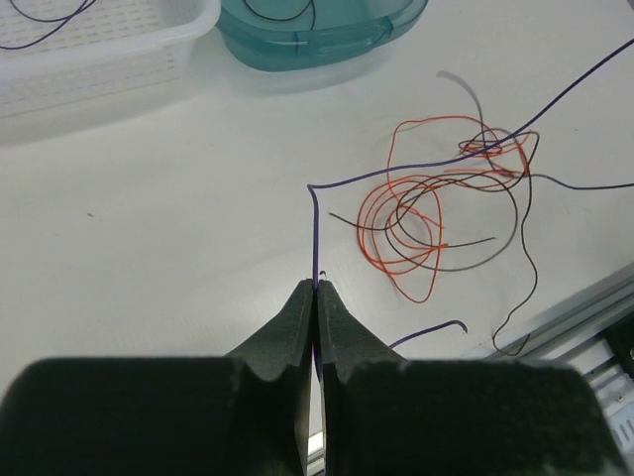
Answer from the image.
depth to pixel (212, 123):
16.2 inches
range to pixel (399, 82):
18.5 inches
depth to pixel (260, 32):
13.8 inches
